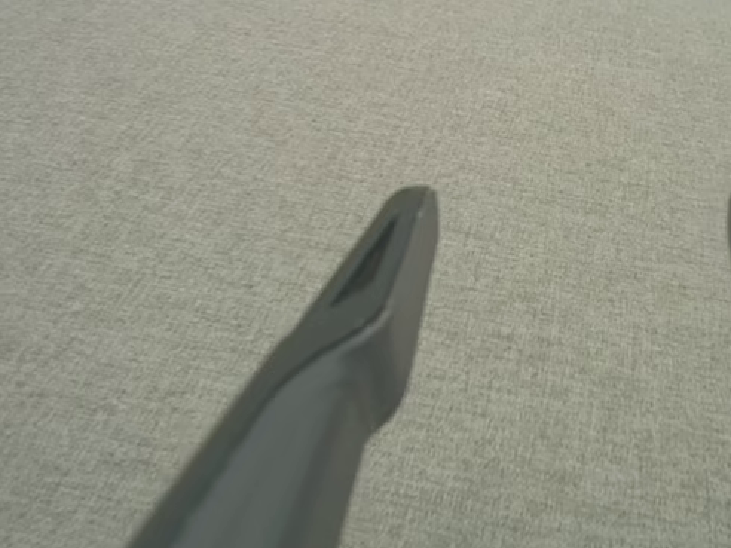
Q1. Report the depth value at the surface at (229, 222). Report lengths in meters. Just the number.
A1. 0.248

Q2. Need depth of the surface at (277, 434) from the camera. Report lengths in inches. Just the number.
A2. 3.0

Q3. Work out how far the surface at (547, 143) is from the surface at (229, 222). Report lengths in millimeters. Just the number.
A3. 116

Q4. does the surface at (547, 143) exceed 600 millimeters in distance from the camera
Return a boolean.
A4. False

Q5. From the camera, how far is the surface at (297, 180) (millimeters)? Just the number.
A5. 258

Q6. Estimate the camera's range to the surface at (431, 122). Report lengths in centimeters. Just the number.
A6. 27.7

